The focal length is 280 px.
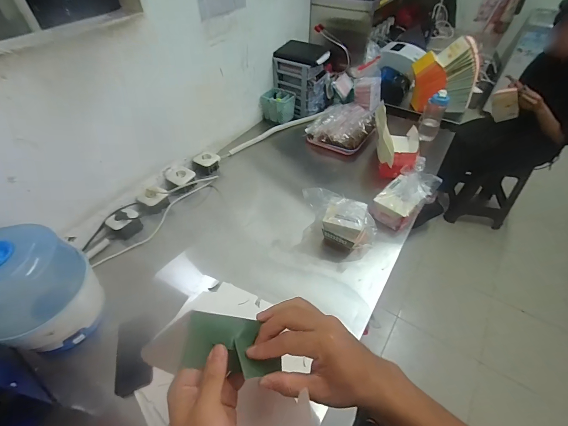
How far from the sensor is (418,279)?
171.0 cm

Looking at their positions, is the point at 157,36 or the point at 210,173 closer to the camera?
the point at 157,36

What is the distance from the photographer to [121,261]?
0.904 m

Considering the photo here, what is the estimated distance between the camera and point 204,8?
875mm

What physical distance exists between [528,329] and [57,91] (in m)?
2.148

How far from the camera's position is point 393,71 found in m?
1.392

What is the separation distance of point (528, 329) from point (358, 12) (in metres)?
1.746

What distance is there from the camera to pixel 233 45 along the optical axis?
1036mm

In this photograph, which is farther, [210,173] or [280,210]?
[280,210]

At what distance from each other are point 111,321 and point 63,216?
33.5 cm

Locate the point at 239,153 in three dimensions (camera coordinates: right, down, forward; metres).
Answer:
(-0.182, -0.246, 1.175)

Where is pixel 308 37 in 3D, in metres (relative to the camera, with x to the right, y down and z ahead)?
(0.120, -0.842, 1.370)

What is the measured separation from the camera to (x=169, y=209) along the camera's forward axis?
97.2 centimetres

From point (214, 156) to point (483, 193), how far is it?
1798 mm

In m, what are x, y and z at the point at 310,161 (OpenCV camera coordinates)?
(0.115, -0.223, 1.224)

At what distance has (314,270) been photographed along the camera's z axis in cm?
86.4

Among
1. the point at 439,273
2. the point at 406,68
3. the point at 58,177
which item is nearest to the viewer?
the point at 58,177

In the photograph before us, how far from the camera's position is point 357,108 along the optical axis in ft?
4.114

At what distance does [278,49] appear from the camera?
1234 mm

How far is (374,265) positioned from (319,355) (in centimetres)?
56.8

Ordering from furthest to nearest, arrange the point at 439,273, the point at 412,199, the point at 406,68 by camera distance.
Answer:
the point at 439,273, the point at 406,68, the point at 412,199

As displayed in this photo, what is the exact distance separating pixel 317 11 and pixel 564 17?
988 millimetres

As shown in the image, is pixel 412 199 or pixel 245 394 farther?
pixel 412 199
